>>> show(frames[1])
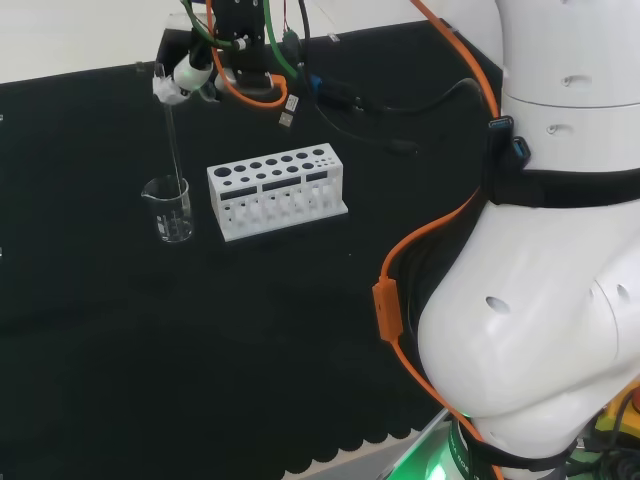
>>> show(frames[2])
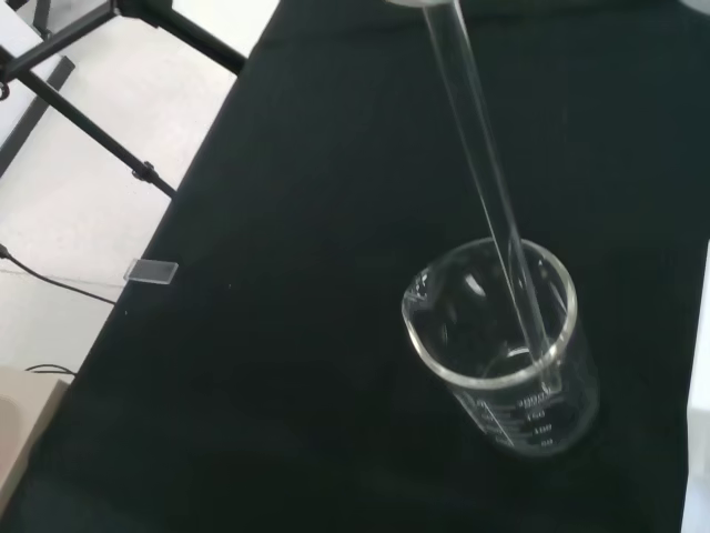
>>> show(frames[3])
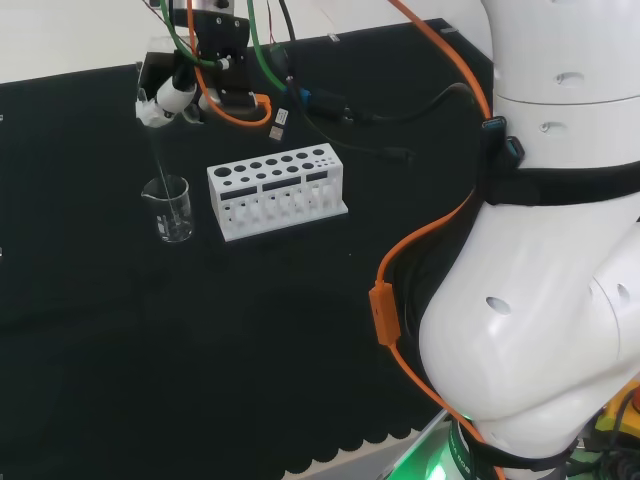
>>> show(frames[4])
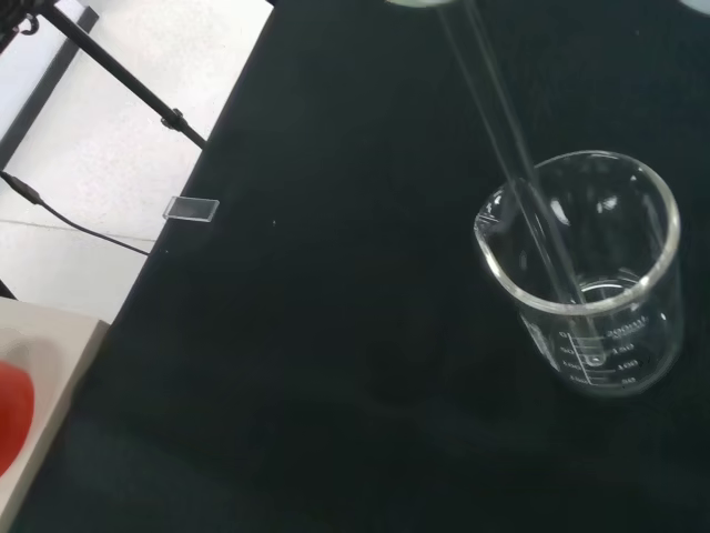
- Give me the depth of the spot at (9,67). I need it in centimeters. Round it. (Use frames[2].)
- 64cm.
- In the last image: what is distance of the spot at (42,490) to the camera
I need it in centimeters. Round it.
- 43cm.
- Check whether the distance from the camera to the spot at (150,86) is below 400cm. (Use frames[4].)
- Yes.
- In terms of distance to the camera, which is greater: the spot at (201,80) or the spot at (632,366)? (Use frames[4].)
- The spot at (201,80).
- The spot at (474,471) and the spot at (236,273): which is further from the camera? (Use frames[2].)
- The spot at (236,273).
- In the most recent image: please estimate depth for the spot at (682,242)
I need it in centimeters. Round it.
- 33cm.
